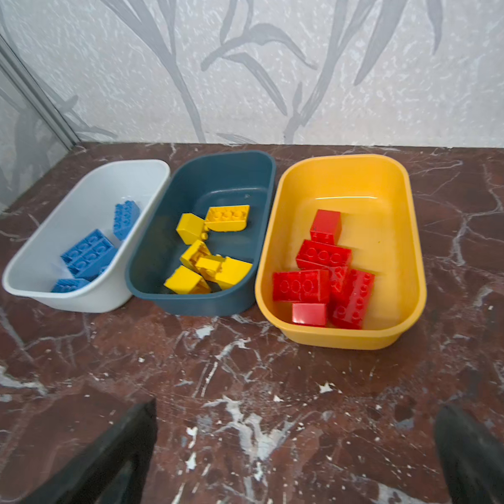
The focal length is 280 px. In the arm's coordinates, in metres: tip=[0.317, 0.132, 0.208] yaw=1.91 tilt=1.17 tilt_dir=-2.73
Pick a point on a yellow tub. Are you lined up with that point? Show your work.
Yellow tub: pixel (361, 186)
Spot straight below the gripper: (326, 472)
Offset right in the image: about 0.081 m
Offset up in the image: about 0.314 m
Image right, in the arm's axes = (cos(yaw), sin(yaw)) = (cos(1.91), sin(1.91)) = (-0.333, 0.943)
Image up, in the arm's axes = (-sin(yaw), cos(yaw)) = (-0.943, -0.333)
Move = offset right * image right + offset up * image up = 0.081 * (-0.333, 0.943) + 0.314 * (-0.943, -0.333) = (-0.323, -0.028) m
Target = tip + move = (0.317, 0.132) + (-0.323, -0.028) = (-0.006, 0.104) m
Length of the move = sqrt((-0.323)^2 + (-0.028)^2) = 0.324 m
Lined up (within 0.02 m)? 0.324 >= 0.02, so no
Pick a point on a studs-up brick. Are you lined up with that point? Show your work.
Studs-up brick: pixel (224, 217)
Spot straight below the gripper: (326, 472)
Offset right in the image: about -0.125 m
Offset up in the image: about 0.290 m
Image right, in the arm's axes = (cos(yaw), sin(yaw)) = (cos(1.91), sin(1.91)) = (-0.333, 0.943)
Image up, in the arm's axes = (-sin(yaw), cos(yaw)) = (-0.943, -0.333)
Move = offset right * image right + offset up * image up = -0.125 * (-0.333, 0.943) + 0.290 * (-0.943, -0.333) = (-0.232, -0.214) m
Target = tip + move = (0.317, 0.132) + (-0.232, -0.214) = (0.085, -0.082) m
Length of the move = sqrt((-0.232)^2 + (-0.214)^2) = 0.316 m
Lined up (within 0.02 m)? 0.316 >= 0.02, so no
